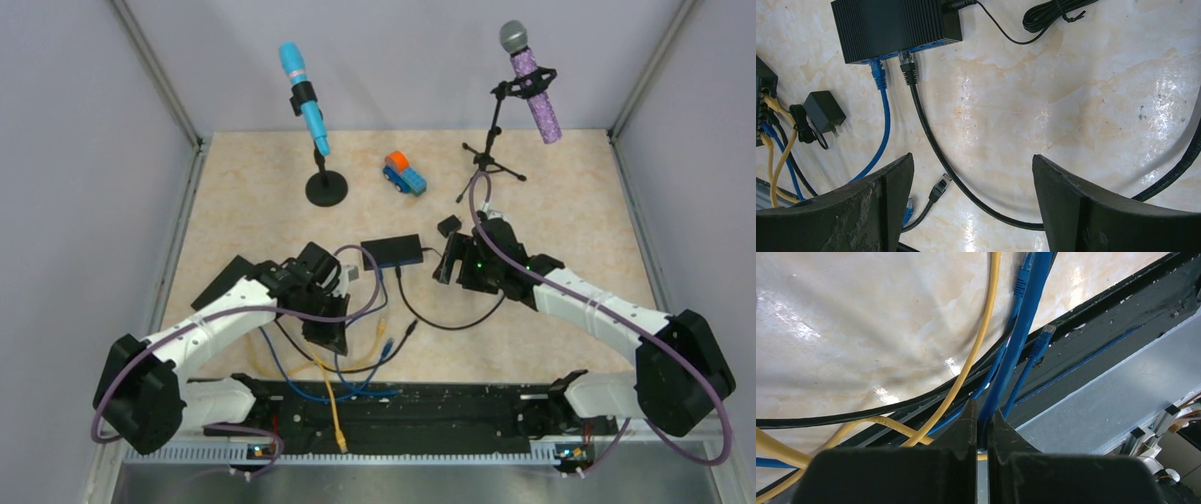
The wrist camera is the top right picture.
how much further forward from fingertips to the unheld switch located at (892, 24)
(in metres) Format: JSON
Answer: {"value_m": 0.133}
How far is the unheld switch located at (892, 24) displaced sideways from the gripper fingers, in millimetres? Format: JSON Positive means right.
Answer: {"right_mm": -78}
